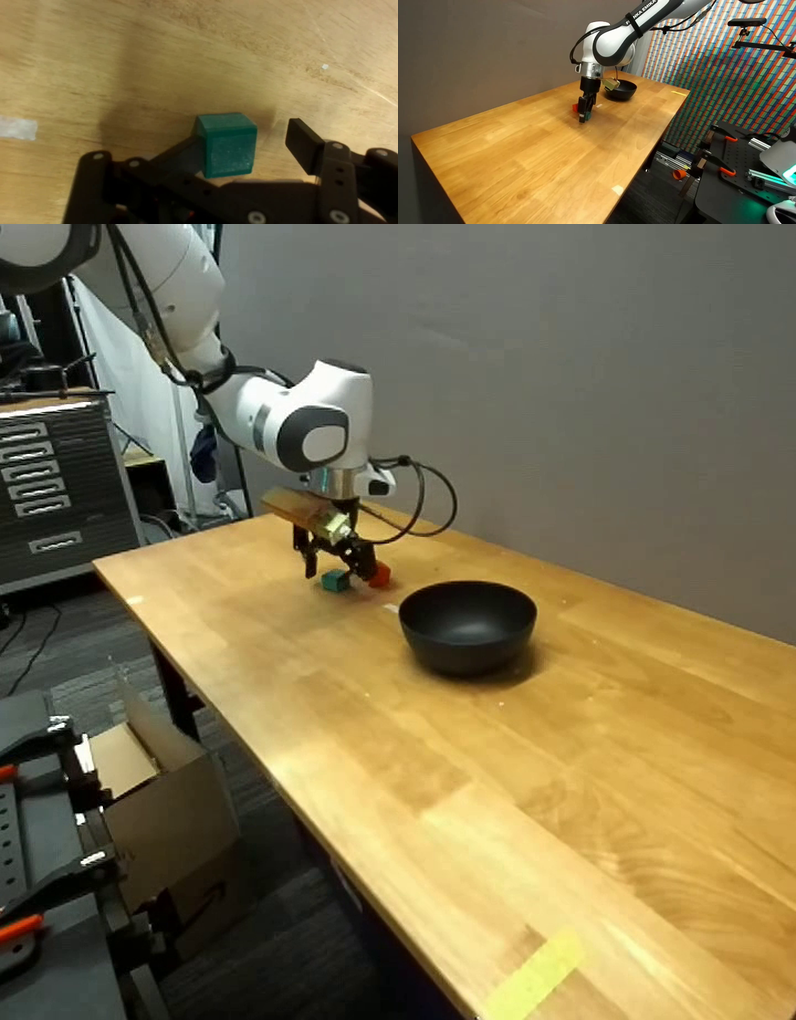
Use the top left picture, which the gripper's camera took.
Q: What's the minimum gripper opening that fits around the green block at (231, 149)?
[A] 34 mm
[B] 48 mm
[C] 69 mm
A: [A] 34 mm
